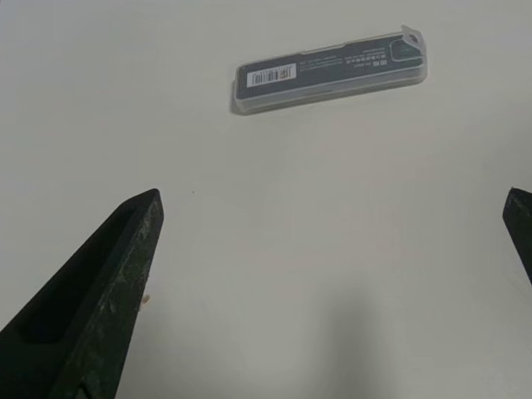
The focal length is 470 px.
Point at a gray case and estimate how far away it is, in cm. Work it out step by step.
Position in the image: (329, 70)
Edges: (231, 87), (426, 51)
Size in pixels = sqrt((426 - 231)**2 + (87 - 51)**2) = 198 px
Actual size ~ 12.8 cm
Depth = focal length * actual size / size in pixels = 470 * 12.8 / 198 = 30.4 cm
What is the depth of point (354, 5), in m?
0.346
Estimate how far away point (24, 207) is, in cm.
33.9
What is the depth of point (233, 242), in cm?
27.8
